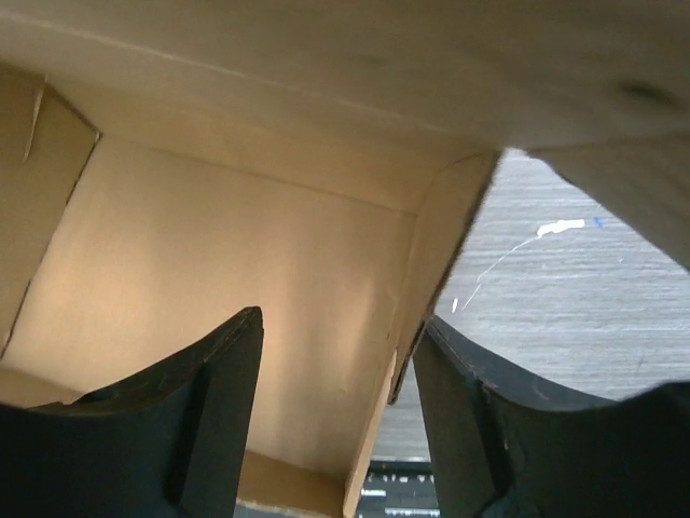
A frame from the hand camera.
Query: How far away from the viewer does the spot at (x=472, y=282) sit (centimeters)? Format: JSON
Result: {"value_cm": 28.1}
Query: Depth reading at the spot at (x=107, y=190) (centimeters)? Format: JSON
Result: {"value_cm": 31.0}
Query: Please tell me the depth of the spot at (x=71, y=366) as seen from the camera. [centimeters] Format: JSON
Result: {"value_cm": 28.2}
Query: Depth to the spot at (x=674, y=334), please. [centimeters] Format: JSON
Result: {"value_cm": 26.6}
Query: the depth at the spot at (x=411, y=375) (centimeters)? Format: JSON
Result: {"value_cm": 26.9}
